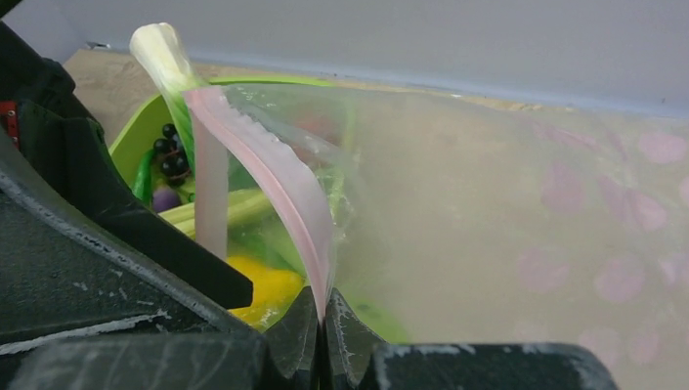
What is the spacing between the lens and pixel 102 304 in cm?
10.6

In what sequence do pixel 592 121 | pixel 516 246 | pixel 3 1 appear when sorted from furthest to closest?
pixel 592 121, pixel 516 246, pixel 3 1

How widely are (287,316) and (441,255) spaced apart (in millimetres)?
329

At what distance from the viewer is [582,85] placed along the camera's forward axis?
0.47m

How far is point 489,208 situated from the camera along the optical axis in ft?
1.44

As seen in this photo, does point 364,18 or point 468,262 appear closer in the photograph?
point 468,262

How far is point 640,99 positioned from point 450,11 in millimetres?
222

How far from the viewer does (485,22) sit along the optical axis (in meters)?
0.45

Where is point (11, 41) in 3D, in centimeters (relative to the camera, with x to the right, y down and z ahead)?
(-38.8, -17.9, 47.0)

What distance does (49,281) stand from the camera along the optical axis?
0.10 meters

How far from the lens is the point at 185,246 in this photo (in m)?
0.19

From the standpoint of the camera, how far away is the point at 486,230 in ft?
1.40

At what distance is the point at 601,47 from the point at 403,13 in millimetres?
206

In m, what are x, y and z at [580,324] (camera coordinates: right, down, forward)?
(0.198, 0.108, 0.364)

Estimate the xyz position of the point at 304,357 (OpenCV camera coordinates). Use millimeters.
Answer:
(-8, 31, 80)

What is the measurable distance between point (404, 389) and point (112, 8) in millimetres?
813

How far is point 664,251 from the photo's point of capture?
1.248 ft

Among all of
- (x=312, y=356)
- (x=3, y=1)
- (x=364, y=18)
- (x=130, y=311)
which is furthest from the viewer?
(x=364, y=18)

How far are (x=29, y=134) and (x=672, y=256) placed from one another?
0.47 m

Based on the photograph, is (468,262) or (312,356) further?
(468,262)

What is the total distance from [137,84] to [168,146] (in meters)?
0.23

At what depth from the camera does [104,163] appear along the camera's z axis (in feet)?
0.63

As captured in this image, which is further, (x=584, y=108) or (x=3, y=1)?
(x=584, y=108)
